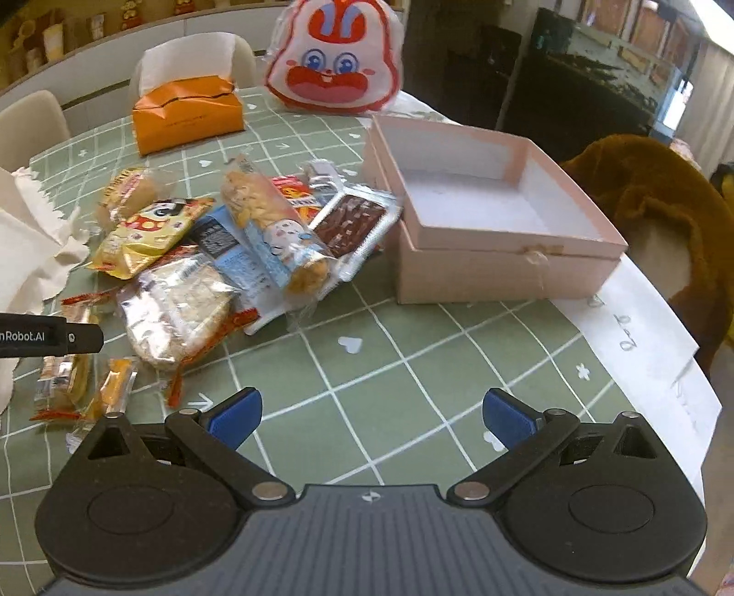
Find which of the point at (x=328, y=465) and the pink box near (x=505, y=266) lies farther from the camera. the pink box near (x=505, y=266)
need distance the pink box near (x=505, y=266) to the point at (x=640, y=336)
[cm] ~18.1 cm
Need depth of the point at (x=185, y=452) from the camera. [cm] ~6.6 cm
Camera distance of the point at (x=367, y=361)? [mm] ~213 mm
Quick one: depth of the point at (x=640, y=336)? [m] ~0.258 m
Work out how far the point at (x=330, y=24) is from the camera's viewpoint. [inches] ~14.4 in
